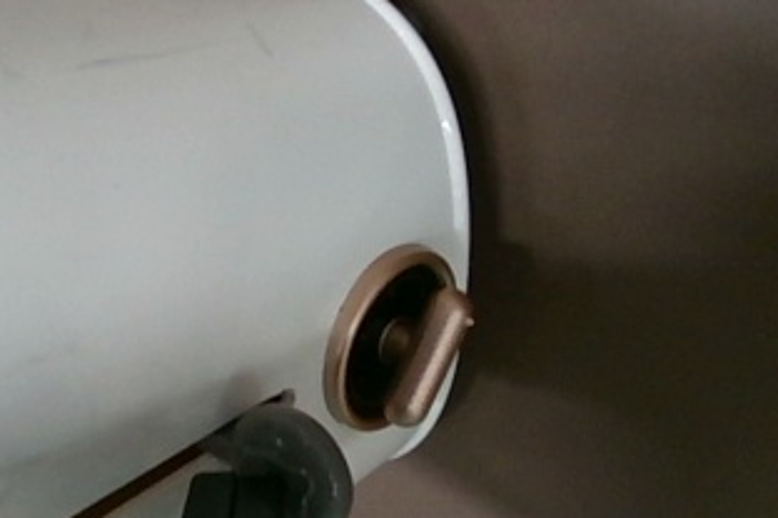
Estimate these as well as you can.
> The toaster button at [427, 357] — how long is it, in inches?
1.5 inches
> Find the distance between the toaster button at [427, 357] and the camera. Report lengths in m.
0.194 metres
